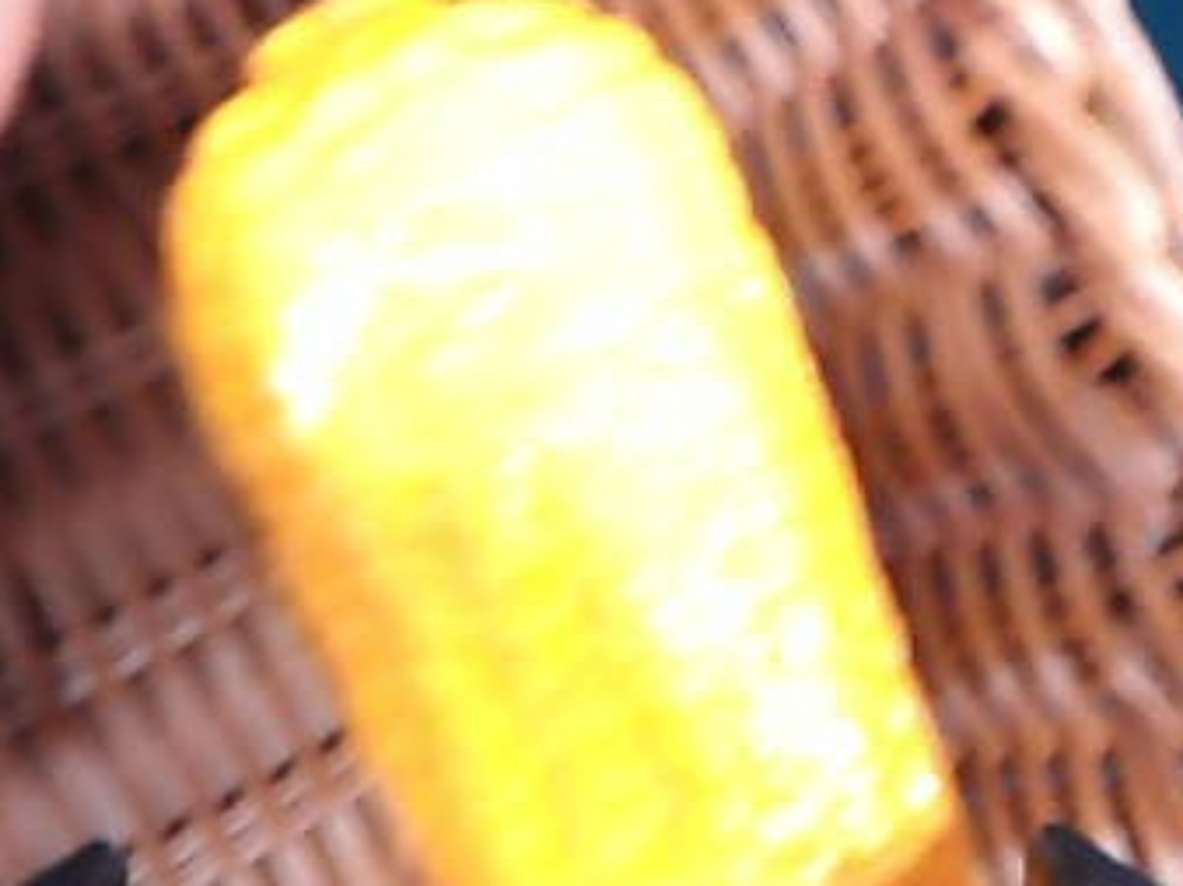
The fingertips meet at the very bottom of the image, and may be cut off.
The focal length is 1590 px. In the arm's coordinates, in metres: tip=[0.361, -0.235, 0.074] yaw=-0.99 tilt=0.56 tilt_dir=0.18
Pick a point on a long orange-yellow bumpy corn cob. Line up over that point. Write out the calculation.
Long orange-yellow bumpy corn cob: at (610, 744)
Where the gripper would land: (595, 878)
Offset right in the image ~ -0.001 m
Offset up in the image ~ 0.011 m
Image right, in the arm's axes = (cos(yaw), sin(yaw)) = (cos(-0.99), sin(-0.99)) = (0.549, -0.836)
Image up, in the arm's axes = (-sin(yaw), cos(yaw)) = (0.836, 0.549)
Move = offset right * image right + offset up * image up = -0.001 * (0.549, -0.836) + 0.011 * (0.836, 0.549) = (0.009, 0.007) m
New position = tip + move = (0.361, -0.235) + (0.009, 0.007) = (0.370, -0.228) m
Length of the move = sqrt(0.009**2 + 0.007**2) = 0.011 m
Lined up already (within 0.02 m)? 0.011 < 0.02, so yes
